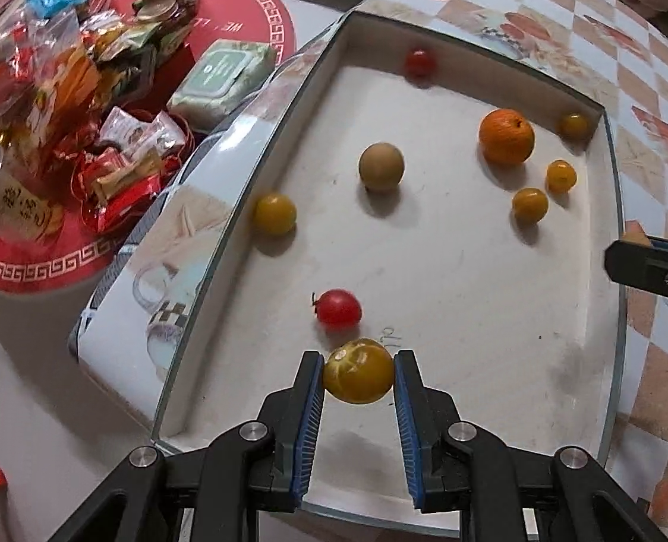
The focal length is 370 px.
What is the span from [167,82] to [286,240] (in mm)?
387

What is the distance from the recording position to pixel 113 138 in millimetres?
378

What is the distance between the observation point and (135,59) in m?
0.394

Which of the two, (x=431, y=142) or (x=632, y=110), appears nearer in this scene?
(x=431, y=142)

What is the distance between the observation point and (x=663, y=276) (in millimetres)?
99

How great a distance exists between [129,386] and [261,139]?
0.166 metres

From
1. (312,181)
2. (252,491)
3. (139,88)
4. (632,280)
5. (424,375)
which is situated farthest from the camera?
(139,88)

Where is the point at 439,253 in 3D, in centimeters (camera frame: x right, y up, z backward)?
(5.6, 0.9, -19.1)

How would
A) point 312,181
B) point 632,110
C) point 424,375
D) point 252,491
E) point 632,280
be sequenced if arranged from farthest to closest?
point 632,110 → point 312,181 → point 424,375 → point 632,280 → point 252,491

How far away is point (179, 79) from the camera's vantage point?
0.426 metres

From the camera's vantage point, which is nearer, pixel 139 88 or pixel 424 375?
pixel 424 375

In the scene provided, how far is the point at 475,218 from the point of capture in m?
0.199

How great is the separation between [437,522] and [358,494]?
0.130 feet

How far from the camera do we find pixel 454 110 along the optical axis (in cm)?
22.7

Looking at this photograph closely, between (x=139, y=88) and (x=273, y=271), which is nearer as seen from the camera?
(x=273, y=271)

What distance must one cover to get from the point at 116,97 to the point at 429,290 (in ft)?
1.551

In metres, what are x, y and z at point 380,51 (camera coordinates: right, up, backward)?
(0.033, 0.164, -0.238)

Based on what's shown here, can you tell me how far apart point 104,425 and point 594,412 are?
895 millimetres

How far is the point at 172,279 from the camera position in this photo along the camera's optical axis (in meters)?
0.188

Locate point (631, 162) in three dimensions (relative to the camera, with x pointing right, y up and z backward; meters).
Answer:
(0.254, 0.094, -0.229)

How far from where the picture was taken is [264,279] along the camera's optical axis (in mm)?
185

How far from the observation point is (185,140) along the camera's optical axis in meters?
0.393

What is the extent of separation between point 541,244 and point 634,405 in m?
0.132
